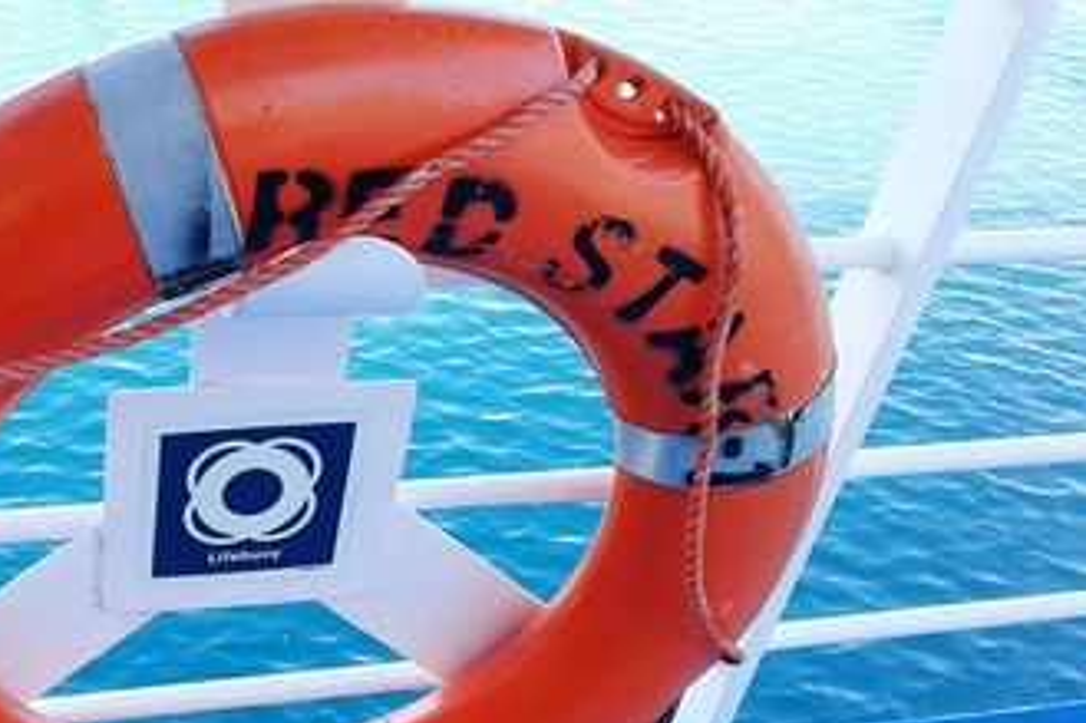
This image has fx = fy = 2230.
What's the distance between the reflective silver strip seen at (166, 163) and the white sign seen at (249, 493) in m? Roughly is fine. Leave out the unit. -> 0.3
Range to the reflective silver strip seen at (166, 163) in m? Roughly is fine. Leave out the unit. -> 1.3
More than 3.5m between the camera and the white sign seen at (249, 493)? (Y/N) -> N
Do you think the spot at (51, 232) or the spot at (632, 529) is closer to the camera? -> spot at (51, 232)
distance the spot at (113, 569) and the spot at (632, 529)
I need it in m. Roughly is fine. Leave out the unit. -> 0.4
